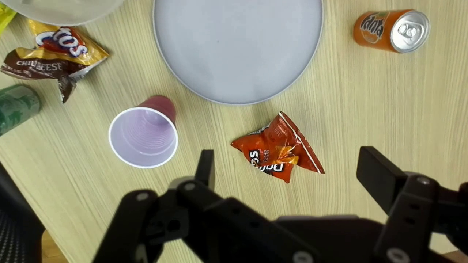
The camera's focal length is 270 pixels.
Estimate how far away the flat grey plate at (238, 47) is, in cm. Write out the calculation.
Actual size ≈ 25.3 cm
Edges: (160, 52), (314, 52)
Apparent size = 314 - 160 = 154 px
Depth = focal length × actual size / apparent size = 270 × 25.3 / 154 = 44.4 cm
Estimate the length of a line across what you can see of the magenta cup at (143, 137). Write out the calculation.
Actual size ≈ 9.0 cm
Edges: (109, 129), (177, 146)
Apparent size = √((177 - 109)² + (146 - 129)²) = 70 px
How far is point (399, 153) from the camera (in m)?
0.547
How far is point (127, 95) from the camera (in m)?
0.458
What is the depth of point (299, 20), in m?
0.430
